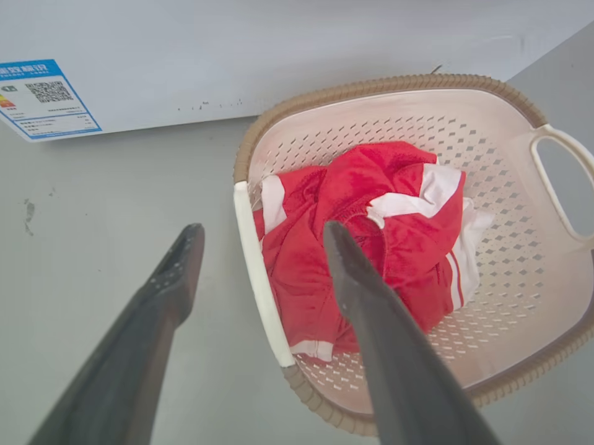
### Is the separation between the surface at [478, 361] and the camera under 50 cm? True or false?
true

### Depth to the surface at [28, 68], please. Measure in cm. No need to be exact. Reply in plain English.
The surface at [28, 68] is at a depth of 20 cm.

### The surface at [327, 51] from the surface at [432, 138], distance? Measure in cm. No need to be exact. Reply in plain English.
Going straight from the surface at [327, 51] to the surface at [432, 138] covers 15 cm.

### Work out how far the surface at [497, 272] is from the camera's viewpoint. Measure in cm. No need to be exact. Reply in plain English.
Measured from the camera, the surface at [497, 272] is 34 cm away.

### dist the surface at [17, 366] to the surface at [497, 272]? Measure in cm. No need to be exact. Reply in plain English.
The straight-line distance between the surface at [17, 366] and the surface at [497, 272] is 51 cm.

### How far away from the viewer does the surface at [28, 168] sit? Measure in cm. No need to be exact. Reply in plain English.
The surface at [28, 168] has a depth from the camera of 31 cm.

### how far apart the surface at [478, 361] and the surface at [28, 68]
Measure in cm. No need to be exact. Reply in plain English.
A straight line from the surface at [478, 361] to the surface at [28, 68] would be 42 cm long.

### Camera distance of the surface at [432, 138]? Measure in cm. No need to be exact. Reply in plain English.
In camera coordinates, the surface at [432, 138] has a depth of 35 cm.

